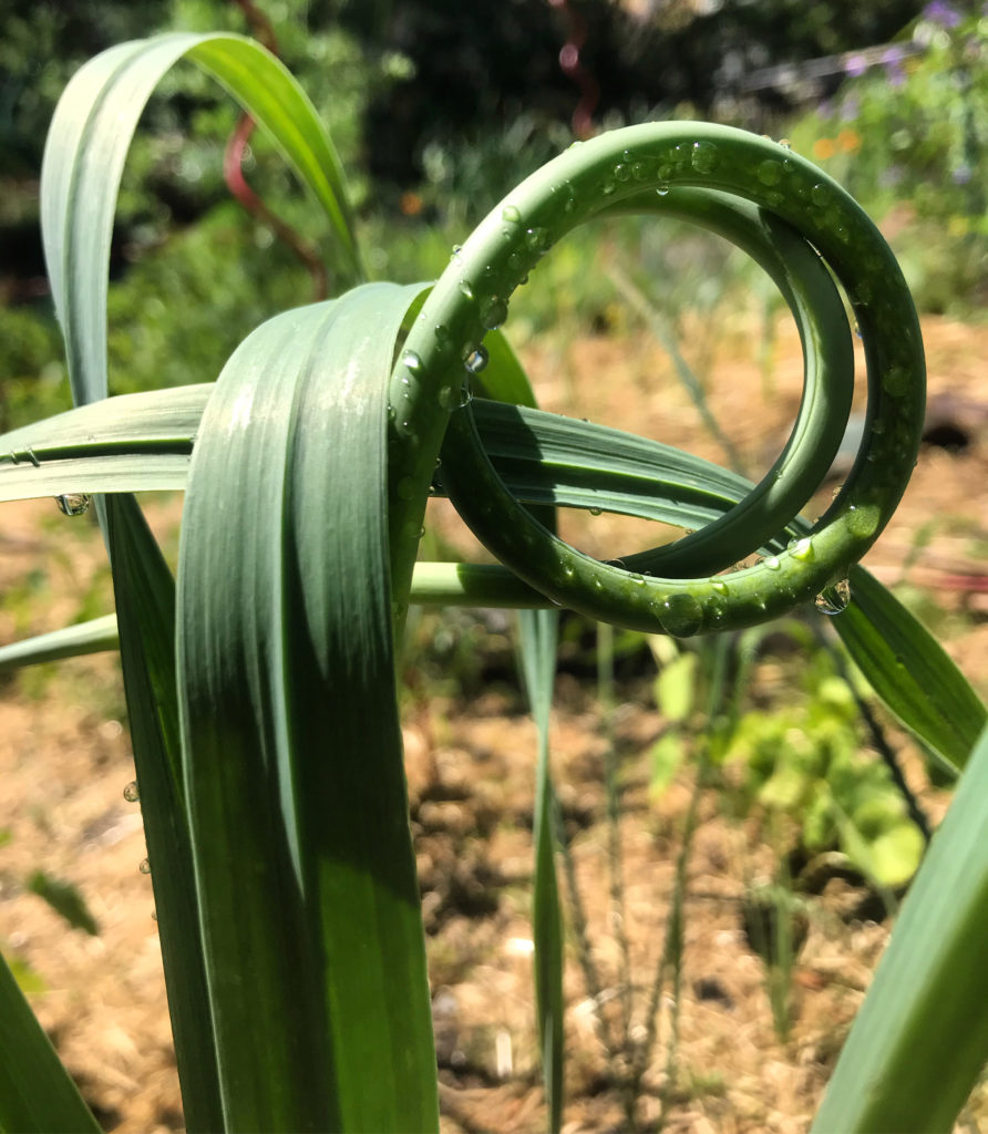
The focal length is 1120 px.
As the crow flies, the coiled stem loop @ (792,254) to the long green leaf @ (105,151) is 13.1 centimeters.
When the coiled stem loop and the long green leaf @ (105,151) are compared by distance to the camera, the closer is the coiled stem loop.
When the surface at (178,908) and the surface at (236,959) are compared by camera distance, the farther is the surface at (178,908).
